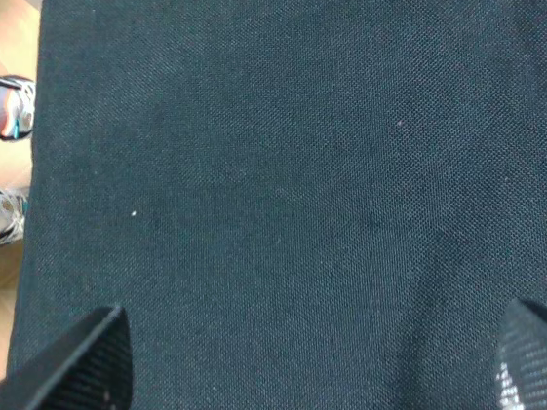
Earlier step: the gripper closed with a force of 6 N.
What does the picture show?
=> A dark blue-green woven cloth fills most of the view, with gripper fingers at the bottom corners and a strip of wood-coloured surface with bundled wires or cords at the left.
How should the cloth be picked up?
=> Pinch an edge and lift gently.
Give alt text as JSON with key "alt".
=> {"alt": "Dark woven cloth seen from above, with gripper fingers at the lower corners"}
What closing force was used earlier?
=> 6 N
The spot at pixel (246,238) or the point located at (5,32), which one's closer?
=> the spot at pixel (246,238)
please estimate depth for the spot at pixel (80,101)
=> 38.2cm
